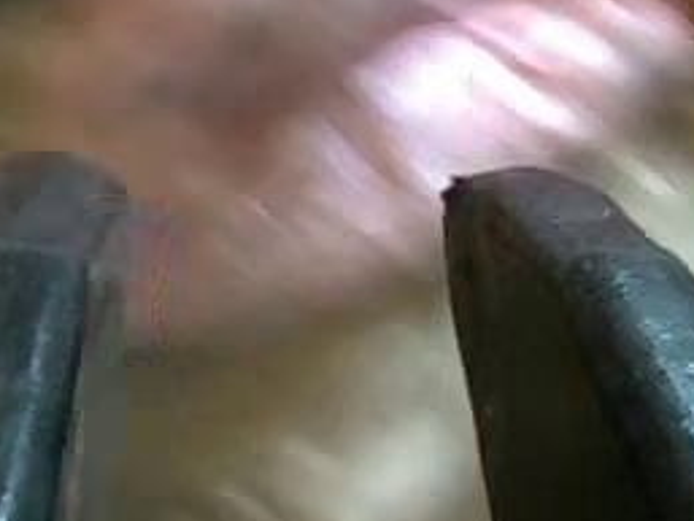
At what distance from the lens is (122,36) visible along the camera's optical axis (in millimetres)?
234

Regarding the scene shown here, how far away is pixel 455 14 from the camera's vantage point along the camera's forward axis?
0.302 meters

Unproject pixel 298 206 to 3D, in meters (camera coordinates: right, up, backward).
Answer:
(-0.013, 0.014, -0.270)

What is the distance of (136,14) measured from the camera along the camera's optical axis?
23.2 centimetres

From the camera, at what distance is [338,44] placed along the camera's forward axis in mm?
261

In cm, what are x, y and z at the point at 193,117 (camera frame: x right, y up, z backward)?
(-3.6, 3.3, -24.6)

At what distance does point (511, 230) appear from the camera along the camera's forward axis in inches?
3.38

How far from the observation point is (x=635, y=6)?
0.318m

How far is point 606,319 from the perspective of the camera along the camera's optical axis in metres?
0.070

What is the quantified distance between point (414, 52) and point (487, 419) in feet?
0.678

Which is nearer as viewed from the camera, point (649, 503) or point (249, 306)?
point (649, 503)

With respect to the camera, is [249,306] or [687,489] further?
[249,306]

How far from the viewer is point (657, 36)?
12.49 inches

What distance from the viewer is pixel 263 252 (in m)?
0.268

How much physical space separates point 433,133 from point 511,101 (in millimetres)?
27

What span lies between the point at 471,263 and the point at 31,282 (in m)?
0.044

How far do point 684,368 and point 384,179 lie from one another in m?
0.216

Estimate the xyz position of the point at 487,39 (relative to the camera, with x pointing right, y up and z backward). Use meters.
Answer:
(0.038, 0.062, -0.302)
